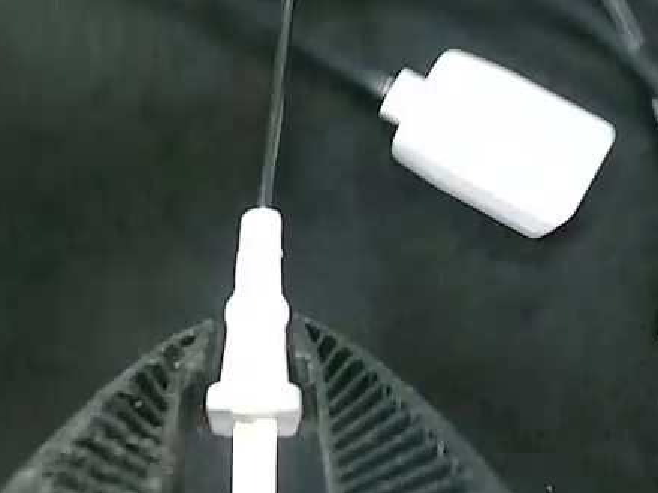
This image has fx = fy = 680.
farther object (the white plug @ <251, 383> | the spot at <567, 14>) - The spot at <567, 14>
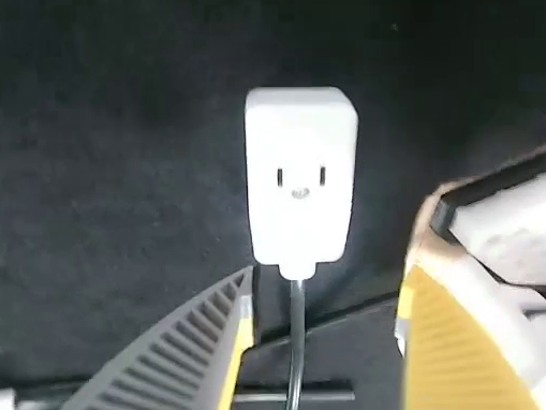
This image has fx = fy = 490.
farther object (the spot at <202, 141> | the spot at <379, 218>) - The spot at <379, 218>
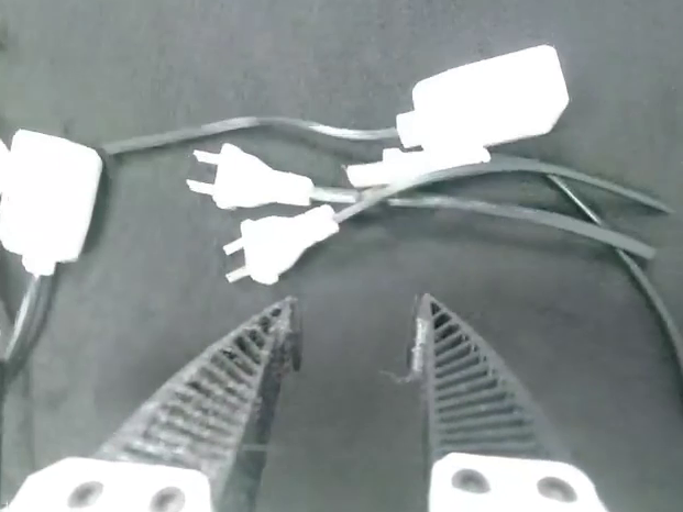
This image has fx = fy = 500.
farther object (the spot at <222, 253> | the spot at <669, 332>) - The spot at <222, 253>
